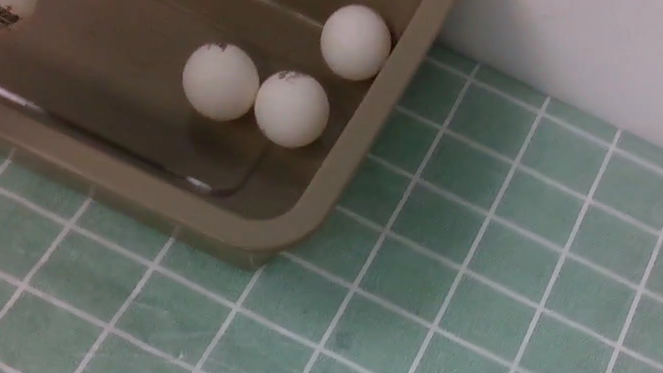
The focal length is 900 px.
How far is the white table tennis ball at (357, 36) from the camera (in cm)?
48.8
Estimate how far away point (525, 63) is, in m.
0.550
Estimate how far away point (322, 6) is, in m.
0.532
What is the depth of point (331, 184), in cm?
39.5
